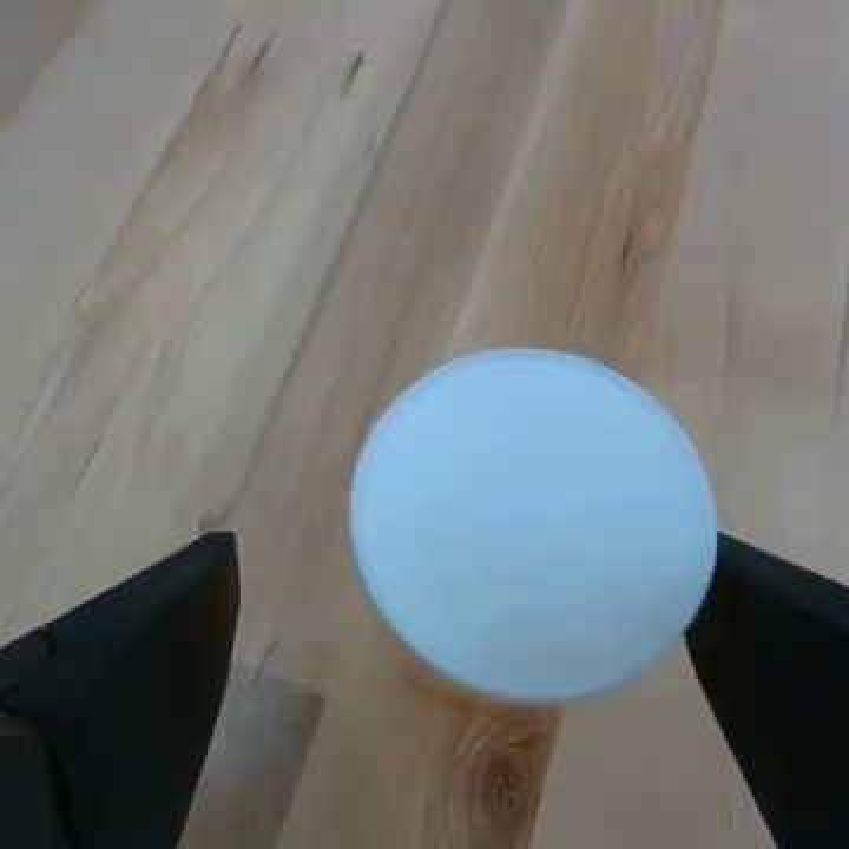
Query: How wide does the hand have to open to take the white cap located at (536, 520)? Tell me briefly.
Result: The true width of the white cap located at (536, 520) is 4 centimeters.
